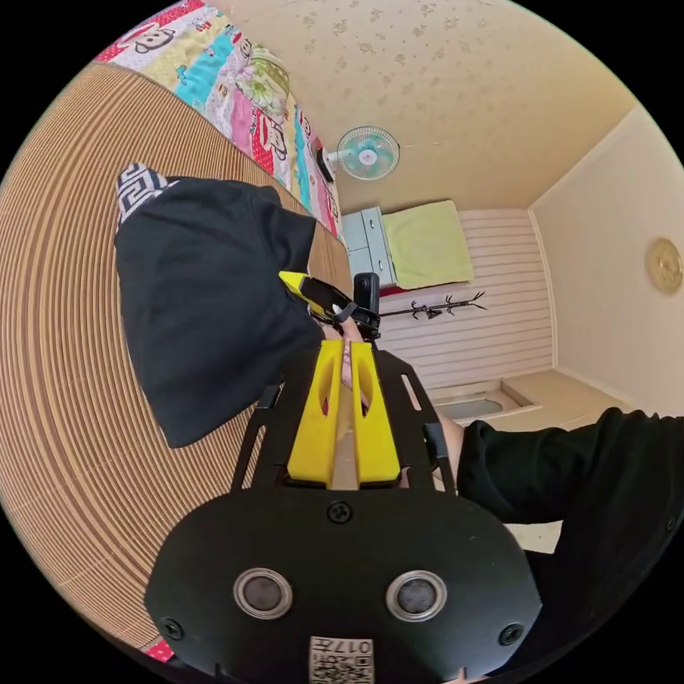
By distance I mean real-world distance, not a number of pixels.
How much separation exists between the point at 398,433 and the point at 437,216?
9.131 ft

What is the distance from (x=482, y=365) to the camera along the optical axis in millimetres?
2497

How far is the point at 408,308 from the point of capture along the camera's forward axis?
256.6cm

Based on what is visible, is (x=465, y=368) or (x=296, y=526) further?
(x=465, y=368)

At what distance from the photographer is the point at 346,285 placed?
3.946ft

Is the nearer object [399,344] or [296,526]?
[296,526]

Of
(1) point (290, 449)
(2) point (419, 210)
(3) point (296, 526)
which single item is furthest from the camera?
(2) point (419, 210)

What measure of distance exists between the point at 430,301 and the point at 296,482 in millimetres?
2737

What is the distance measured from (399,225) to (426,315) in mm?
1160

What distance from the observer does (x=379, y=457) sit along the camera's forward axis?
67 millimetres

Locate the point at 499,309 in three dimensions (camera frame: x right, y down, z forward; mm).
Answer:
(2077, -441, 2348)

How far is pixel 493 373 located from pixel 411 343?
4.120 ft

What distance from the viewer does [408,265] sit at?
2.302 metres

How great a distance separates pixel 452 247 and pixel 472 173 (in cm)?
88.9

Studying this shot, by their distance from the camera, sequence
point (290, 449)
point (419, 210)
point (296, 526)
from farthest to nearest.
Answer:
point (419, 210)
point (290, 449)
point (296, 526)

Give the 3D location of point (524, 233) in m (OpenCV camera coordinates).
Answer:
(2.561, -1.566, 2.114)

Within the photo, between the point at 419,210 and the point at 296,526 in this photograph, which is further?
the point at 419,210

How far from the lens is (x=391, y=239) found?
2.294m

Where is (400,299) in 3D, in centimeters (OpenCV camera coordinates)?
(72.8, -53.6, 257.7)

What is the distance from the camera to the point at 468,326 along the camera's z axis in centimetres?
247.4

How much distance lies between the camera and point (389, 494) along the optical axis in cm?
4.9

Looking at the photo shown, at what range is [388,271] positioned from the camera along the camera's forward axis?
7.243 ft

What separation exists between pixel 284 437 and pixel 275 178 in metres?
0.810
